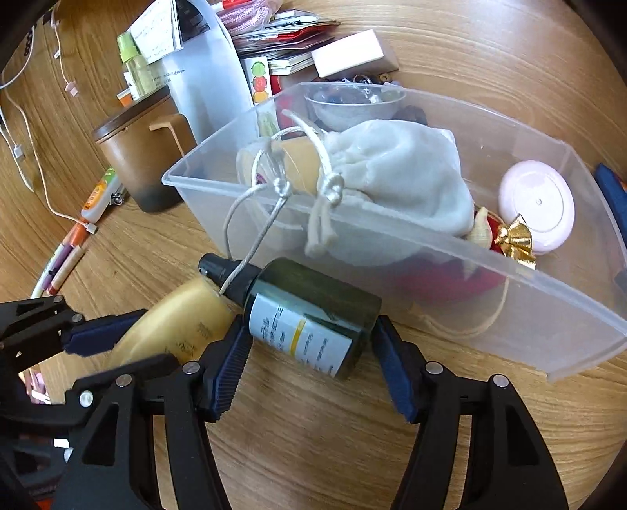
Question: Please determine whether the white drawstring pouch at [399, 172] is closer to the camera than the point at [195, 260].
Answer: Yes

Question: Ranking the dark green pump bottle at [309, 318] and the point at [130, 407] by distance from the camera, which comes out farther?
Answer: dark green pump bottle at [309, 318]

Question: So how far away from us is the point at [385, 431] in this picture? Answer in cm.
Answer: 9.1

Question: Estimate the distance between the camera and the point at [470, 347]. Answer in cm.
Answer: 10.6

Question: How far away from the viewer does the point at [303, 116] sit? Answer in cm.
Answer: 20.3

